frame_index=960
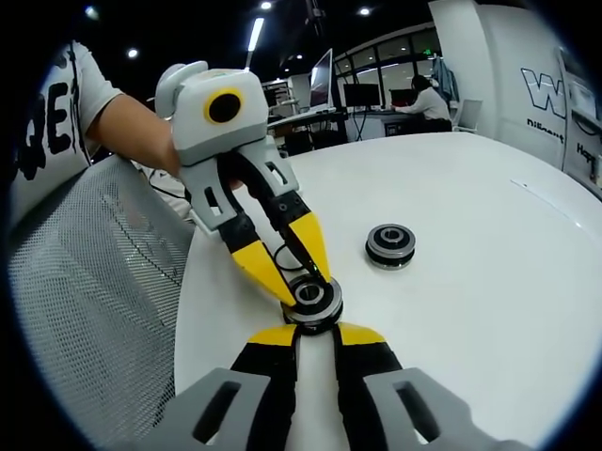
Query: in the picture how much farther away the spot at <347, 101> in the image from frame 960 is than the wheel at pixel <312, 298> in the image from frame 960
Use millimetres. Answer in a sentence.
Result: The spot at <347, 101> in the image from frame 960 sits 1949 millimeters further back.
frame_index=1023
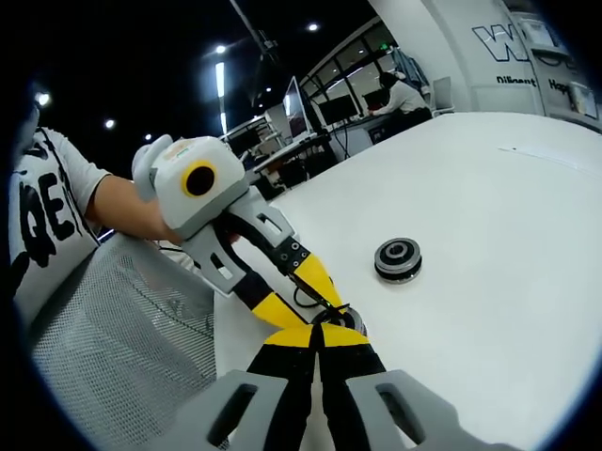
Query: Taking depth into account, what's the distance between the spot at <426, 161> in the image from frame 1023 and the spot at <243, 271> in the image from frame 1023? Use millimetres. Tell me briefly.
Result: Straight line: 388 millimeters.
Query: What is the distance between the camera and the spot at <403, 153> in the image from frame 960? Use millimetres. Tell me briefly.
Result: It's about 419 millimeters away.
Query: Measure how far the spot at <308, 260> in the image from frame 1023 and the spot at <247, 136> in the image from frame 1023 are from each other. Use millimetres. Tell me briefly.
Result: Estimated: 3645 millimeters.
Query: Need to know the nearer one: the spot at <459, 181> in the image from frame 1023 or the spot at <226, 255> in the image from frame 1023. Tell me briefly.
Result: The spot at <226, 255> in the image from frame 1023.
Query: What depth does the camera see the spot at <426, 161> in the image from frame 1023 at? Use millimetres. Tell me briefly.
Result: Somewhere near 338 millimeters.
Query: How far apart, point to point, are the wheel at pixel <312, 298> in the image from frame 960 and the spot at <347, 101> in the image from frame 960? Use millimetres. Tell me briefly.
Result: Roughly 2598 millimeters in a straight line.
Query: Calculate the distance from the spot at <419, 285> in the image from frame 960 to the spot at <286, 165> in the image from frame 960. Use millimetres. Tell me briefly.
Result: 140 millimeters or so.
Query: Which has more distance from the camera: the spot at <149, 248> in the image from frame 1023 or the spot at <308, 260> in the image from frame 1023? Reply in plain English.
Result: The spot at <149, 248> in the image from frame 1023, by depth.
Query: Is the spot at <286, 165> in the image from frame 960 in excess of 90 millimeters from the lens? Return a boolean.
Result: True
